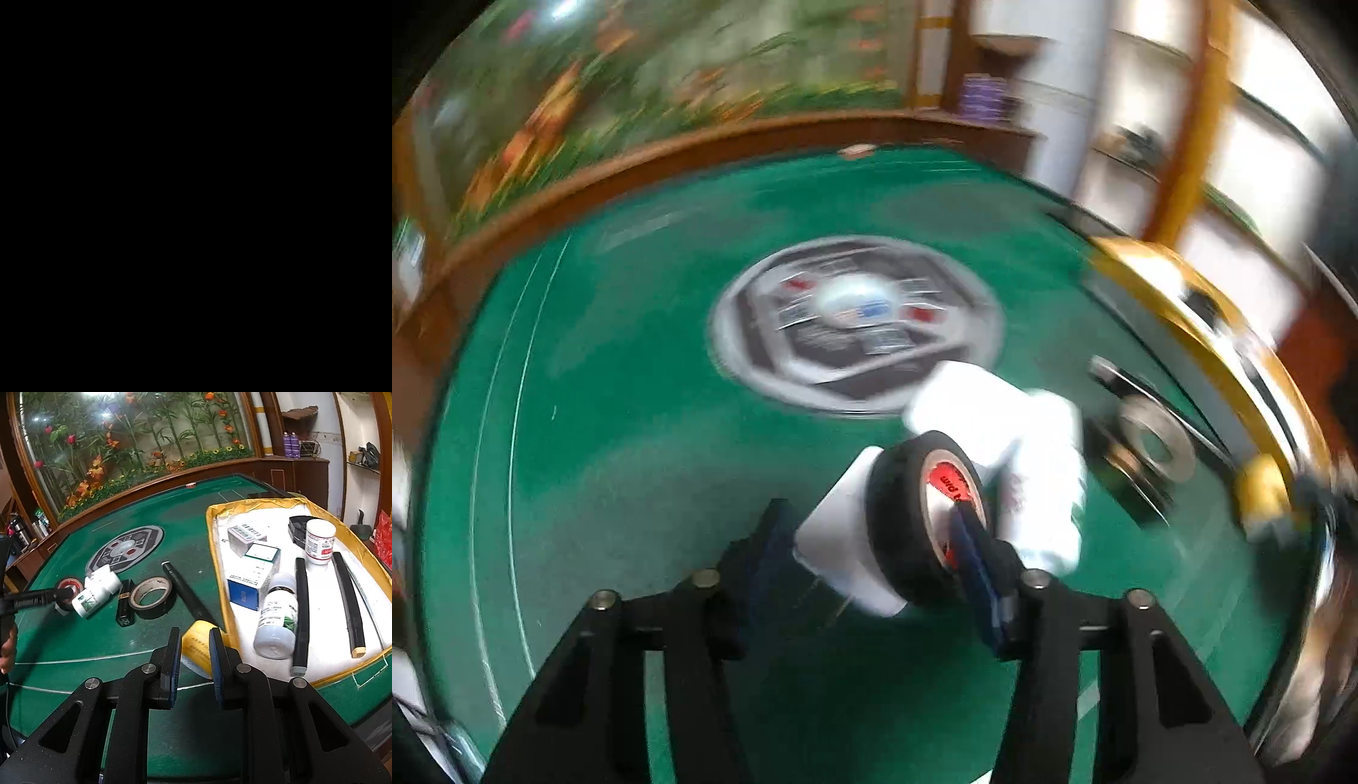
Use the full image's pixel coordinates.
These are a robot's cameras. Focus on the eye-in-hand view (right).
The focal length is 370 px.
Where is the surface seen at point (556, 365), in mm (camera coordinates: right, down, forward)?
(-200, -27, 175)

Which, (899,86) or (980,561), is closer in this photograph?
(980,561)

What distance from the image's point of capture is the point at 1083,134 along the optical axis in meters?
0.93

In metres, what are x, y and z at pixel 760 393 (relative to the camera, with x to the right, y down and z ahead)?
(-0.052, -0.007, 0.170)

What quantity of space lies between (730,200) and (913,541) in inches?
14.70

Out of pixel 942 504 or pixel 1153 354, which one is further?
pixel 1153 354

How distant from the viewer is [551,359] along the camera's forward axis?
179 mm

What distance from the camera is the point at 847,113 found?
89.5 cm

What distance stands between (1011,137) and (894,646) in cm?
150.9

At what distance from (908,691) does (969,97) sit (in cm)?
149.2

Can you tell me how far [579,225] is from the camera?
31.9cm

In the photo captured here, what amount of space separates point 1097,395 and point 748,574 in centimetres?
19.3

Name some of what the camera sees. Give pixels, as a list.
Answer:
- black tape roll (924,519)

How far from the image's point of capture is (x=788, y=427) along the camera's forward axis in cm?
15.9

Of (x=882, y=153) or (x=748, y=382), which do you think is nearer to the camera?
(x=748, y=382)

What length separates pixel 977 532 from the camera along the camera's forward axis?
94 millimetres

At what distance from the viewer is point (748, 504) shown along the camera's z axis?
0.445 feet

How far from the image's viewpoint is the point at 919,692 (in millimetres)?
95
